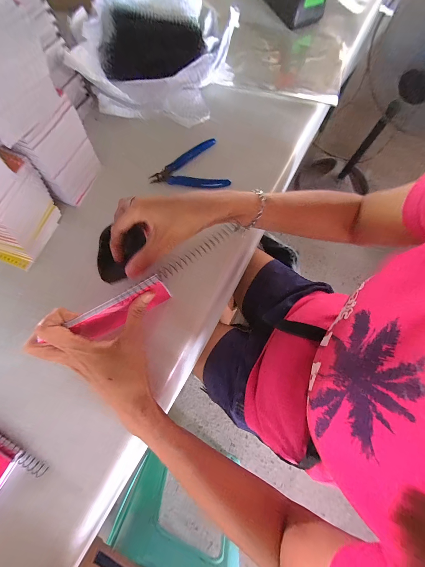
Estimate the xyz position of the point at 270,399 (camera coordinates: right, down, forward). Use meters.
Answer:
(0.095, 0.191, 0.402)

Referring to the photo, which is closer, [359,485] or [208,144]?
[359,485]

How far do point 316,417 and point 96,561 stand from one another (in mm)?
467

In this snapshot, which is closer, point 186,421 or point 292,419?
point 292,419

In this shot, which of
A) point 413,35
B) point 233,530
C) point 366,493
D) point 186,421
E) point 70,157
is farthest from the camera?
point 186,421

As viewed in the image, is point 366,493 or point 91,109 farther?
point 91,109

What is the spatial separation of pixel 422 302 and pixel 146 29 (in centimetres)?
64.0

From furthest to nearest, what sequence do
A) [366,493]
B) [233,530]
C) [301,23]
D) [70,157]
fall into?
[301,23] > [70,157] > [233,530] > [366,493]

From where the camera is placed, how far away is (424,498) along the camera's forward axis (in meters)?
0.141

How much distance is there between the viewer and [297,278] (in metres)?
0.528

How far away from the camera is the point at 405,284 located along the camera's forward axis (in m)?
0.220

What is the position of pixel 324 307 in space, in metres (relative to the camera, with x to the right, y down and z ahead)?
(0.193, 0.042, 0.421)

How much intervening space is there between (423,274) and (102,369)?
0.308 m

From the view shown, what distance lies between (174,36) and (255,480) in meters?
0.732

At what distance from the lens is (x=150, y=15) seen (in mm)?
437

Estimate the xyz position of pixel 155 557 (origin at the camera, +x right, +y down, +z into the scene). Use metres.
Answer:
(-0.109, 0.520, 0.464)

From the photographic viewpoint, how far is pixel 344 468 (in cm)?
19.8

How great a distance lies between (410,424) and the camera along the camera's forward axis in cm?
17.0

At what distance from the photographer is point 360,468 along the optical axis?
0.186 meters

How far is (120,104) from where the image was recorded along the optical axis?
389mm

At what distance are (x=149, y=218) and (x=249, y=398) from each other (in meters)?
0.350

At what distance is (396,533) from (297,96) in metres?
0.552

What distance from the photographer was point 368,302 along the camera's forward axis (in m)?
0.256
